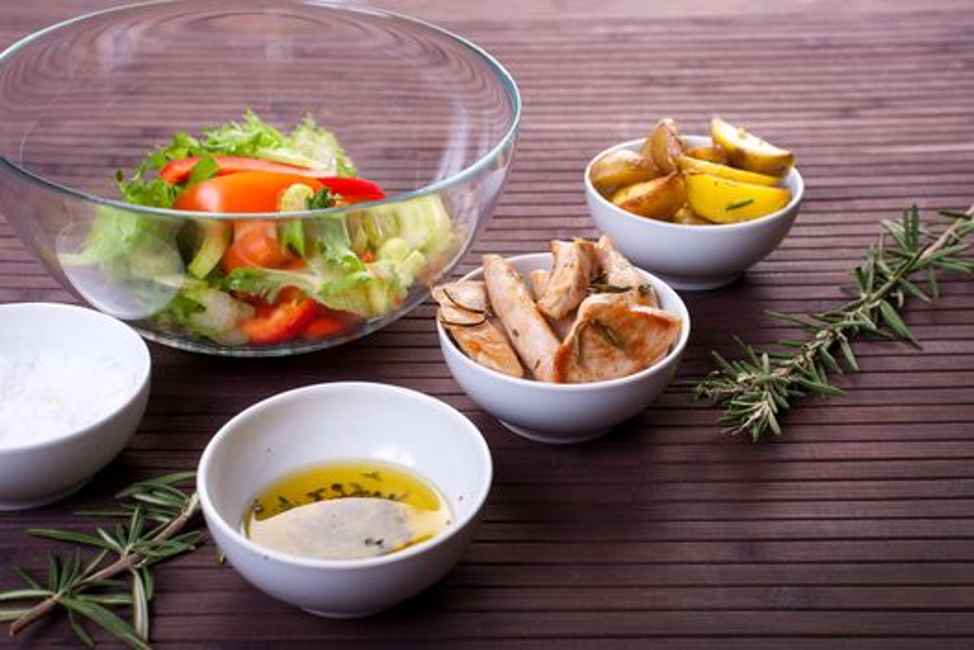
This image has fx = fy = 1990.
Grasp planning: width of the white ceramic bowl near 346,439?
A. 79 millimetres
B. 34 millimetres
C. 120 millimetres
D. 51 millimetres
C. 120 millimetres
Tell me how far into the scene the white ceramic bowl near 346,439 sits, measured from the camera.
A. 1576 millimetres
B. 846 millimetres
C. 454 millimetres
B. 846 millimetres
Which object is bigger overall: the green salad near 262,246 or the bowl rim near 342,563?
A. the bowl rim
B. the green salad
B. the green salad
